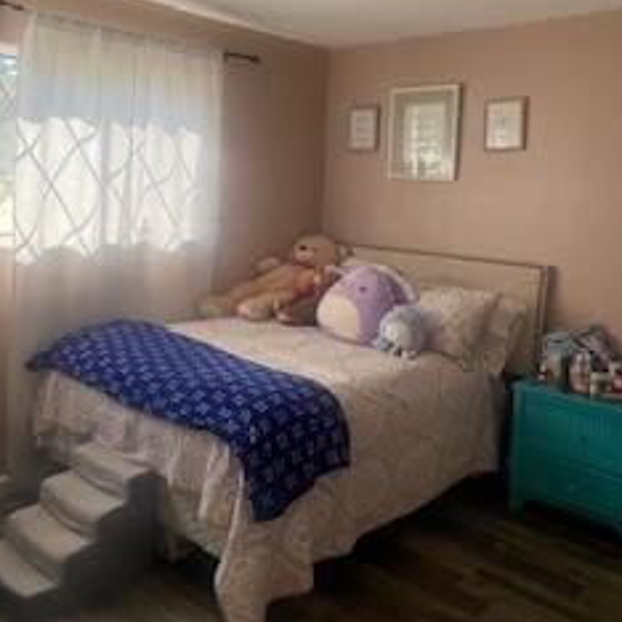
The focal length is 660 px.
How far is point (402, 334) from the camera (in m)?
2.996
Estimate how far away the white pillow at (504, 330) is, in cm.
320.3
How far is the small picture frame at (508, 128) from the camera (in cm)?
341.6
